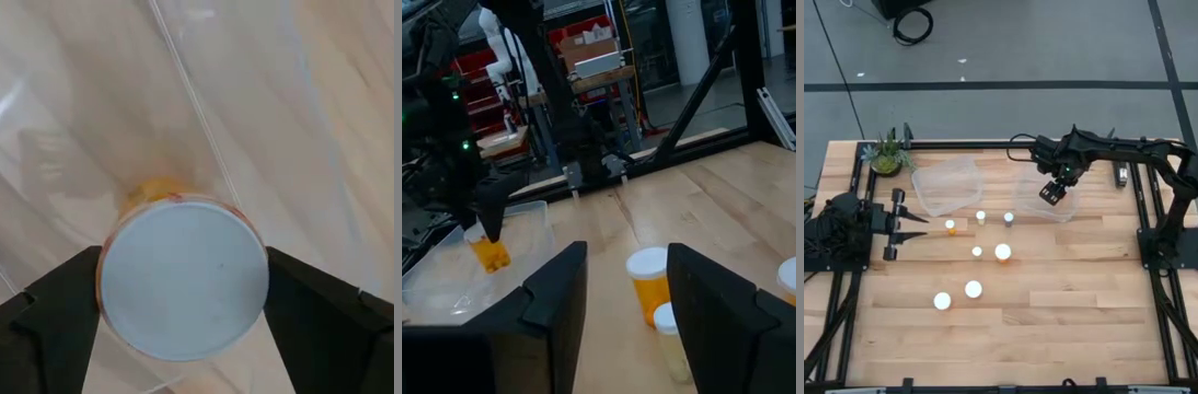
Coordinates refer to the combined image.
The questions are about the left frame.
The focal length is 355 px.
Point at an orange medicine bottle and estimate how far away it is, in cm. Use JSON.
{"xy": [183, 277], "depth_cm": 8.9}
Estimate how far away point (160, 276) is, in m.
0.088
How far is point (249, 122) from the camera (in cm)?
16.3
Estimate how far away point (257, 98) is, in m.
0.160
